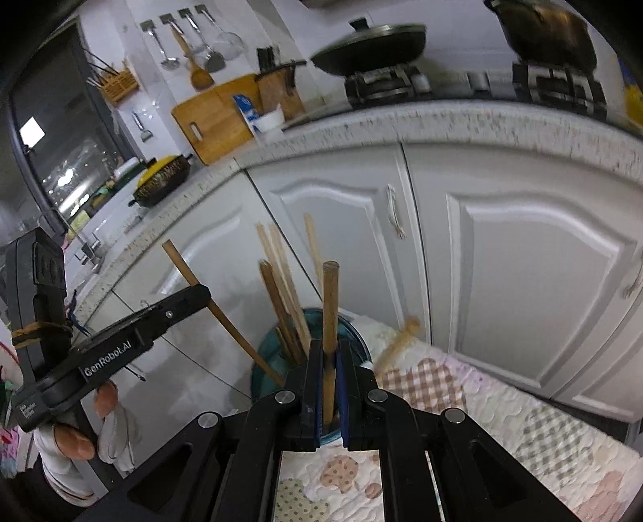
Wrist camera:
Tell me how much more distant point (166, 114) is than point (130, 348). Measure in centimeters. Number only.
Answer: 59.8
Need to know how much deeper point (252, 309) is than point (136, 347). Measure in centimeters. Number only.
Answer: 65.2
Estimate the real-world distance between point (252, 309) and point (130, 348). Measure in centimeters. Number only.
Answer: 66.8
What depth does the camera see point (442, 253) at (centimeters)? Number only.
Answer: 41.3
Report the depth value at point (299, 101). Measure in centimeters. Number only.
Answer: 73.8
